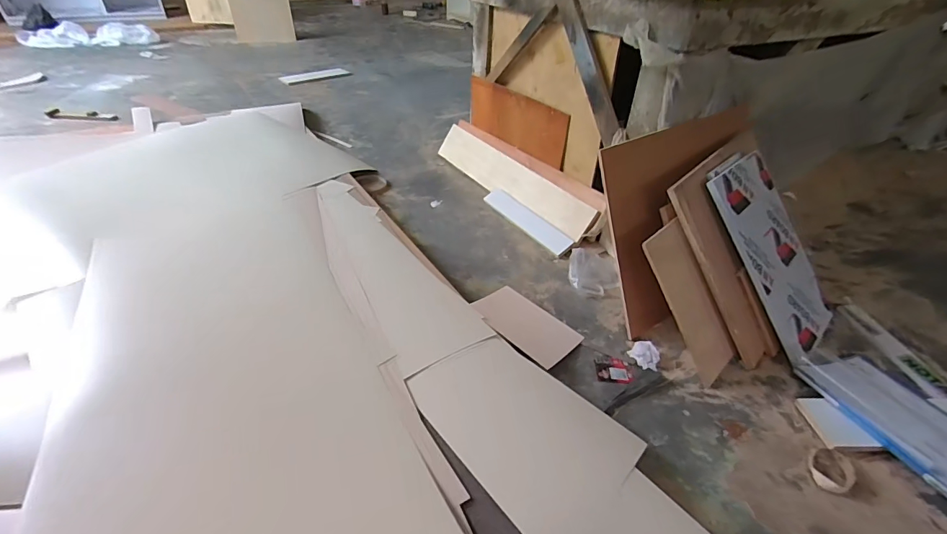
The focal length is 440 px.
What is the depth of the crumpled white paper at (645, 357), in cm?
117.8
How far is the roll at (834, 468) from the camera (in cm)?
94.5
